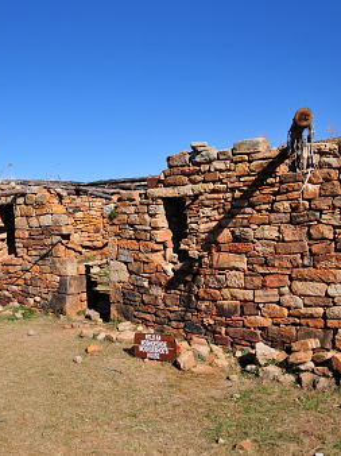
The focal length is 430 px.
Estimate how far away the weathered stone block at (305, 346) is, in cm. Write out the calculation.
Endpoints: (291, 345), (320, 345)
Physical size: about 39.2 cm
Size in the image = 320 - 291 = 29 px
Depth = focal length * physical size / size in the image = 430 * 39.2 / 29 = 581.2 cm
